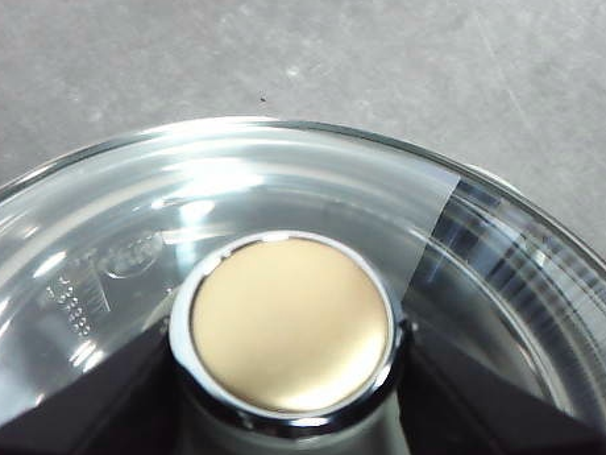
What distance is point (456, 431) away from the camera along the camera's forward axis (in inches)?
3.63

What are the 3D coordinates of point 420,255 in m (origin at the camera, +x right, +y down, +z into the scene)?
(0.040, 0.009, 0.207)

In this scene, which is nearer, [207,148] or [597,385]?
[597,385]

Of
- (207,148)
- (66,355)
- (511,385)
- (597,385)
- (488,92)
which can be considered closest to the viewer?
(511,385)

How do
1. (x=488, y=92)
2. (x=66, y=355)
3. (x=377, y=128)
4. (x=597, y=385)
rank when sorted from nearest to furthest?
(x=597, y=385) < (x=66, y=355) < (x=377, y=128) < (x=488, y=92)

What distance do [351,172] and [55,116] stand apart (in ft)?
0.975

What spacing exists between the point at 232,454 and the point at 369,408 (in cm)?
2.6

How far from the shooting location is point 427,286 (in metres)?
0.203

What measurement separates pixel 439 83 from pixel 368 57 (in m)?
0.062

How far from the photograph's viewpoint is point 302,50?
19.37 inches

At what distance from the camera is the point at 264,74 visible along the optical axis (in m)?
0.473

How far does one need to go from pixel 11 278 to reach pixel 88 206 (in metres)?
0.033

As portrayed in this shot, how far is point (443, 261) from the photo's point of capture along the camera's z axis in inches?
8.02

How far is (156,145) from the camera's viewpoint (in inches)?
8.28

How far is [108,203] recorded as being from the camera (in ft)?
0.665

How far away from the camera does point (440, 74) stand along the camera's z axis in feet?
1.604

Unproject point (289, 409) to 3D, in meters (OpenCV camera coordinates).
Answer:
(-0.002, 0.029, 0.095)

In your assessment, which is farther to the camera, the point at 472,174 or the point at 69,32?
the point at 69,32

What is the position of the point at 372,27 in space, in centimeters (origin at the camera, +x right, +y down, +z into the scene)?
(6.0, -17.4, 51.5)

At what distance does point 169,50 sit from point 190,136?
29.5 cm

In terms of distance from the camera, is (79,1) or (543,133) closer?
(543,133)

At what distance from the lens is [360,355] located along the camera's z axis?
102 millimetres

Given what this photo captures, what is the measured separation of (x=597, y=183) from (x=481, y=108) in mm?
100
